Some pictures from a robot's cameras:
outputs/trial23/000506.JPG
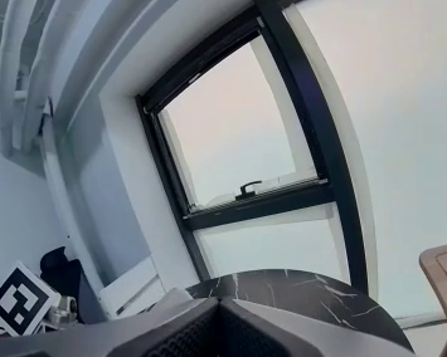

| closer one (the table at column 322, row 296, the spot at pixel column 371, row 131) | the table at column 322, row 296 |
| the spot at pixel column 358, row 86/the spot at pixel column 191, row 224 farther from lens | the spot at pixel column 191, row 224 |
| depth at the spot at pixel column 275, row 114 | 85 centimetres |
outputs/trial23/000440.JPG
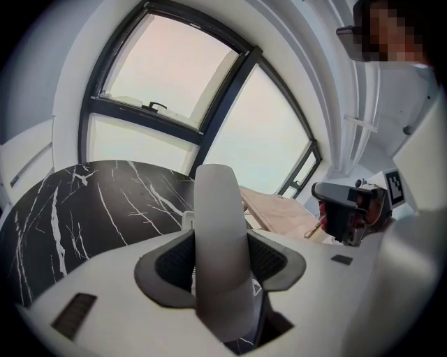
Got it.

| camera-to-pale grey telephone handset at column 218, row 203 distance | 10 centimetres |
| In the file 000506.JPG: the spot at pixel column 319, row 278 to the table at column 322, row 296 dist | 8 centimetres |
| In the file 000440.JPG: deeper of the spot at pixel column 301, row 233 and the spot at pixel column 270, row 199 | the spot at pixel column 270, row 199 |
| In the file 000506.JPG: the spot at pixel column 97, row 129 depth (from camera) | 104 centimetres |
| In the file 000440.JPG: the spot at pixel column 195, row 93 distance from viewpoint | 63 centimetres |
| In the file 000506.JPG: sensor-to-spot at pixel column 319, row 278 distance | 44 centimetres |
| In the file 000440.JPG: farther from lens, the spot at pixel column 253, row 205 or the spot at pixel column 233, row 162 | the spot at pixel column 233, row 162 |
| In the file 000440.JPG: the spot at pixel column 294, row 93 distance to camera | 79 centimetres |
